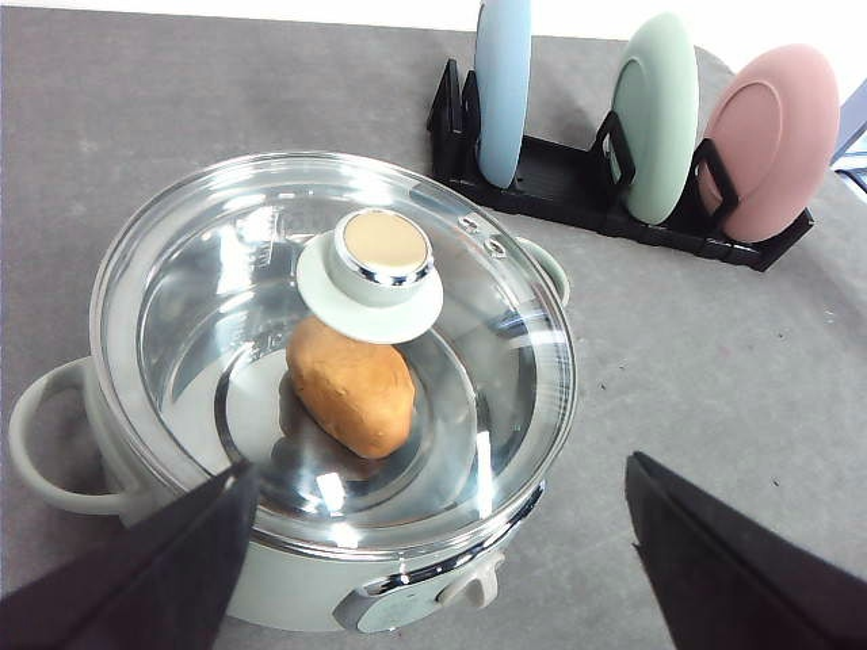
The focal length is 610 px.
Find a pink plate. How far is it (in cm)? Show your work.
Location: (774, 134)
Edges: (762, 54), (788, 223)
Span in pixels = √((788 - 762)² + (223 - 54)²) = 171 px
True span ≈ 17.3 cm
Depth = focal length · true span / span in pixels = 610 · 17.3 / 171 = 61.7 cm
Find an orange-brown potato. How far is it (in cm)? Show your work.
Location: (351, 387)
Edges: (289, 368), (413, 415)
Span in pixels = √((413 - 289)² + (415 - 368)²) = 133 px
True span ≈ 7.6 cm
Depth = focal length · true span / span in pixels = 610 · 7.6 / 133 = 34.9 cm
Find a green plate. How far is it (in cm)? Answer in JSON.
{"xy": [657, 115], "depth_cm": 56.5}
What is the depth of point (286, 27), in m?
0.712
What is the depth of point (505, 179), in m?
0.587
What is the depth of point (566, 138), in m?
0.758
